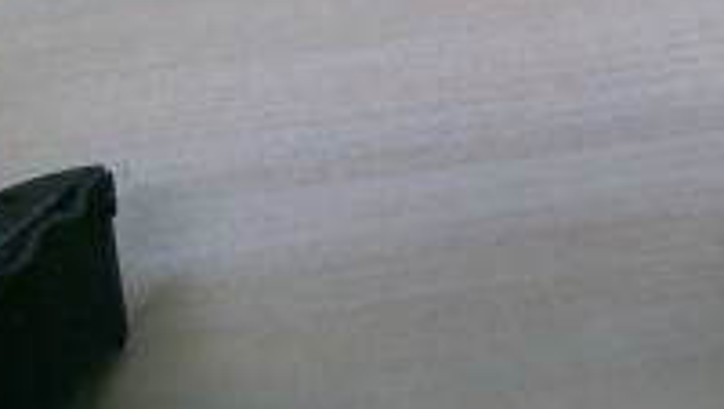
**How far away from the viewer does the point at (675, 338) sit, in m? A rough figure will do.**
0.09

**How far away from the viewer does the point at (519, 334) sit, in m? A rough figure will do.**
0.10

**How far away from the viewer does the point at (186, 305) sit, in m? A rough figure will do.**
0.10

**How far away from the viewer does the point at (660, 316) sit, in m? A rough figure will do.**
0.10

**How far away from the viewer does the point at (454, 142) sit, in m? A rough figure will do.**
0.11

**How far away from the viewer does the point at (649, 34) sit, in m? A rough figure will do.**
0.11

